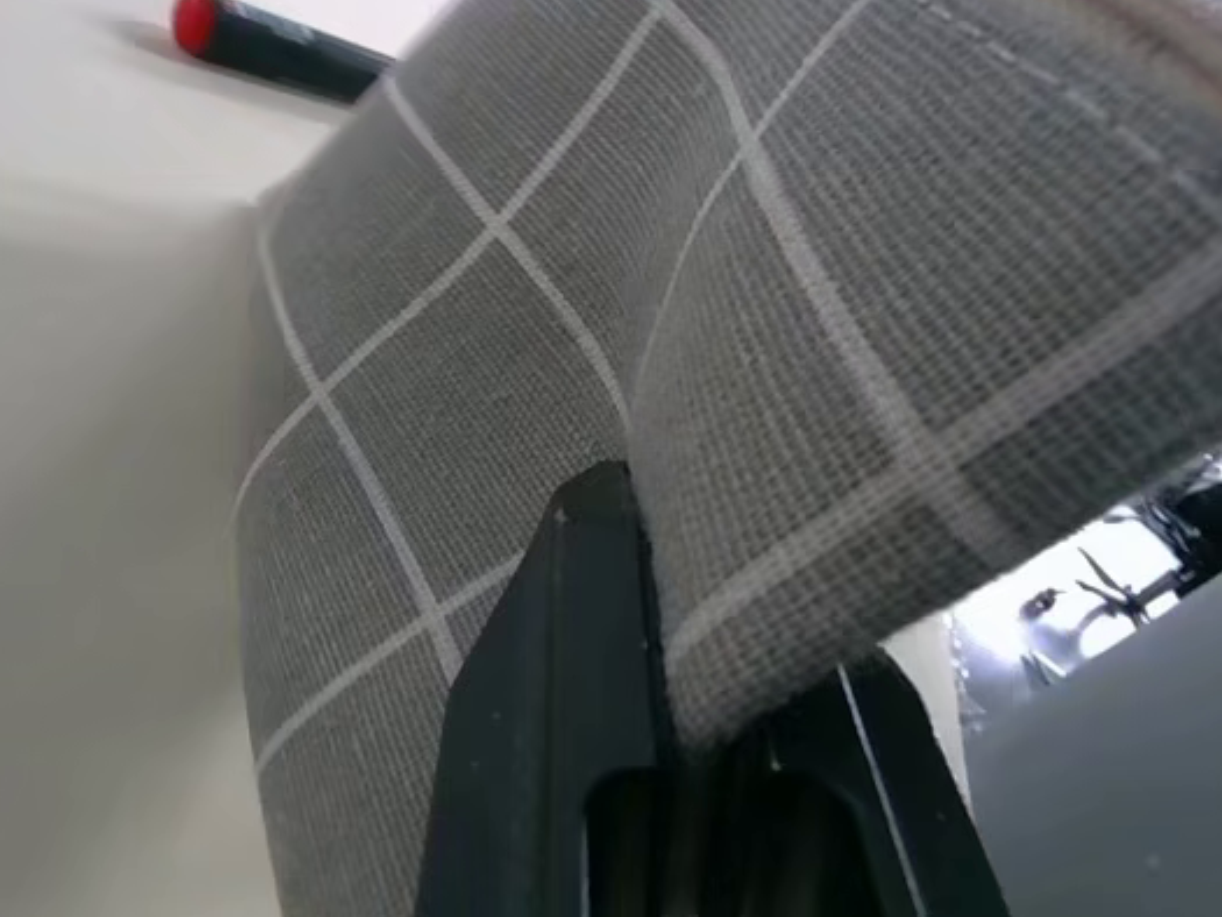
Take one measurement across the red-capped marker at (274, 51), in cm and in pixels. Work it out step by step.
Actual size ≈ 1.9 cm
Edges: (266, 77), (286, 20)
Apparent size = √((286 - 266)² + (77 - 20)²) = 60 px
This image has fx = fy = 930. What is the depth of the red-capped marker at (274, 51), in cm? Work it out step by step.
Distance from the camera = focal length · actual size / apparent size = 930 · 1.9 / 60 = 29.4 cm
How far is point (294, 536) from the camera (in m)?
0.129
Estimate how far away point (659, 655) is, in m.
0.061
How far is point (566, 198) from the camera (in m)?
0.118
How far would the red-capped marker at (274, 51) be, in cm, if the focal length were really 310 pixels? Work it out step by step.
Distance from the camera = focal length · actual size / apparent size = 310 · 1.9 / 60 = 9.8 cm
